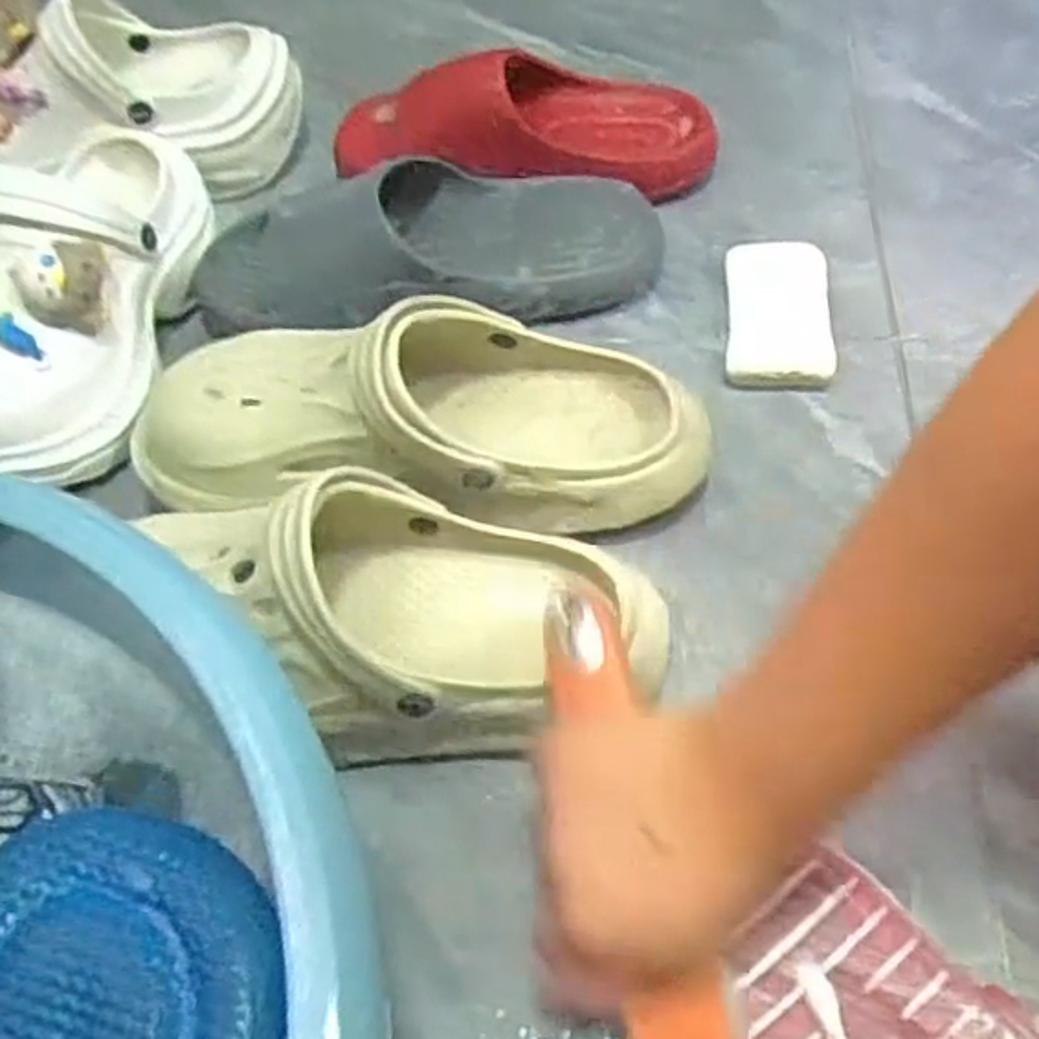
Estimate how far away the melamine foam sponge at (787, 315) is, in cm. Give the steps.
Opposite edges: (782, 241), (782, 388)
Actual size: about 8.7 cm
Apparent size = 388 - 241 = 147 px
Focal length: about 1100 px
Depth = focal length * actual size / apparent size = 1100 * 8.7 / 147 = 65.1 cm
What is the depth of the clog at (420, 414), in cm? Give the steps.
Opposite edges: (145, 403), (713, 440)
Actual size: about 29.3 cm
Apparent size = sqrt((713 - 145)^2 + (440 - 403)^2) = 569 px
Depth = focal length * actual size / apparent size = 1100 * 29.3 / 569 = 56.6 cm
